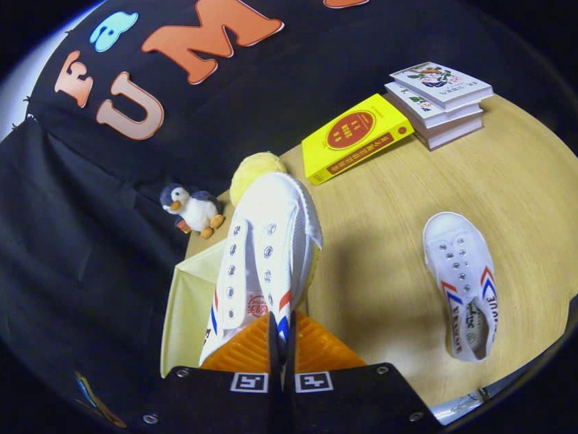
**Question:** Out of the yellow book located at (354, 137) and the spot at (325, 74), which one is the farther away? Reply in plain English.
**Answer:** Checking the yellow book located at (354, 137) against the spot at (325, 74), the farther from the camera turns out to be the spot at (325, 74).

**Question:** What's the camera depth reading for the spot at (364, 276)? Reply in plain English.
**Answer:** The range from the camera to the spot at (364, 276) is 32.5 cm.

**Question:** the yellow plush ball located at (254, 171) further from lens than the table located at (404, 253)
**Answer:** Yes.

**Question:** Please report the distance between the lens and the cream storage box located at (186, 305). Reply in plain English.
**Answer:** Measured from the camera, the cream storage box located at (186, 305) is 34.6 cm away.

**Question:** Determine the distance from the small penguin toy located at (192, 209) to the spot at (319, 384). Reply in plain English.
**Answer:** A string stretched from the small penguin toy located at (192, 209) to the spot at (319, 384) would measure 69.5 cm.

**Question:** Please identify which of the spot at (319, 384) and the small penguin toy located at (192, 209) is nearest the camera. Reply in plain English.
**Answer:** In the depth comparison of the spot at (319, 384) and the small penguin toy located at (192, 209), the closer one is the spot at (319, 384).

